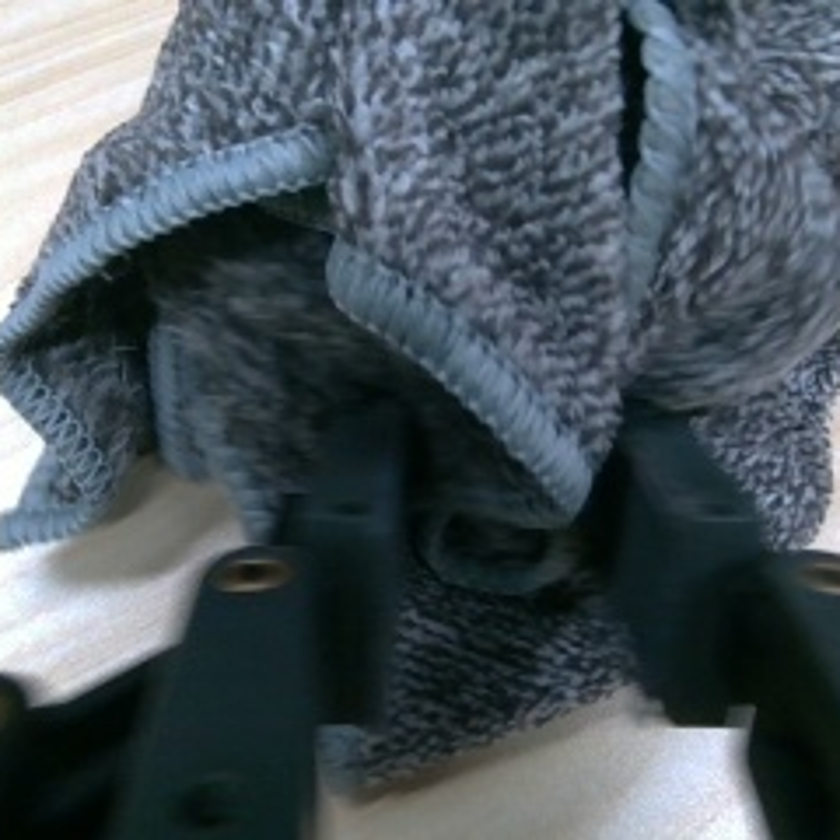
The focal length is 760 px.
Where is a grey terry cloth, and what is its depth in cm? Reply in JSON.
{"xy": [505, 215], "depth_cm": 7.5}
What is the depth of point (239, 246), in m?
0.084
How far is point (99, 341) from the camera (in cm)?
9.3
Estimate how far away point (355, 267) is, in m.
0.071
